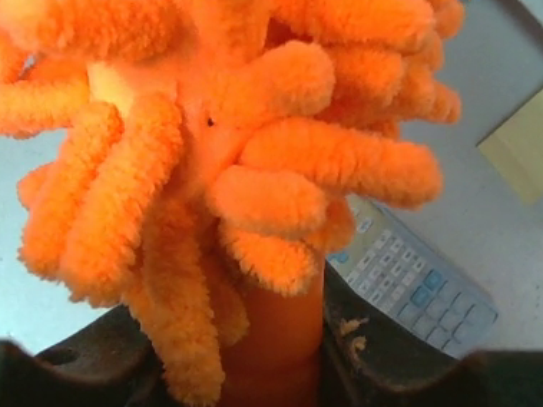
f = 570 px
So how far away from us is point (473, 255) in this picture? 36.4 cm
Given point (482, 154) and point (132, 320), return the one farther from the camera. point (482, 154)
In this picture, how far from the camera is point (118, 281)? 6.6 cm
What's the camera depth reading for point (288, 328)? 9.1 cm
